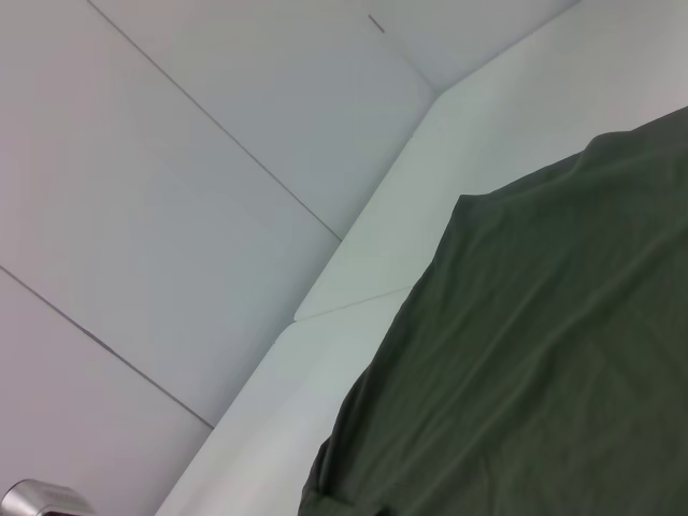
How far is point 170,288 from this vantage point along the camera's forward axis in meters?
1.011

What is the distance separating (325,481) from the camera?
582 mm

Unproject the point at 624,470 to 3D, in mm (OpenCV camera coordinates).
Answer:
(149, 113, 357)

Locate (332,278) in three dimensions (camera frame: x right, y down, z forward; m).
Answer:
(-0.027, 0.027, 1.024)

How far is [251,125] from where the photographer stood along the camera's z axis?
3.651 ft

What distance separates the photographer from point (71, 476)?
91.0cm

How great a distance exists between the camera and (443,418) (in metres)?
0.518

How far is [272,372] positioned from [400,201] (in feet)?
1.089

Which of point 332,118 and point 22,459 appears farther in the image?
point 332,118

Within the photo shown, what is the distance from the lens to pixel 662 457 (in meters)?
0.344

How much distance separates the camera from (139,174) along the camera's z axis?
101.0 cm

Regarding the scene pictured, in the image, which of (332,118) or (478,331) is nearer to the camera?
(478,331)

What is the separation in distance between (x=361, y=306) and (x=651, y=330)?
462mm

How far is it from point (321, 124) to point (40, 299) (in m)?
0.554

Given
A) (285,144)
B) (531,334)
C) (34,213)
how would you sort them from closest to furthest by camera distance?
1. (531,334)
2. (34,213)
3. (285,144)

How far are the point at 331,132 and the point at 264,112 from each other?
0.132 m

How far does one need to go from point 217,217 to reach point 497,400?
2.263ft

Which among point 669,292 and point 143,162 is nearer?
point 669,292

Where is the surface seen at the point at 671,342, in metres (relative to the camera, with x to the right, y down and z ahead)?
(0.192, 0.048, 0.393)

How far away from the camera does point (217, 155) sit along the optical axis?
3.533 ft

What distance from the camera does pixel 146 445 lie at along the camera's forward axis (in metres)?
0.965

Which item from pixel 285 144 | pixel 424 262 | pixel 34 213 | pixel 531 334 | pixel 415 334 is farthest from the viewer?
pixel 285 144

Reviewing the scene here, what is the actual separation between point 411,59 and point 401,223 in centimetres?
47.7
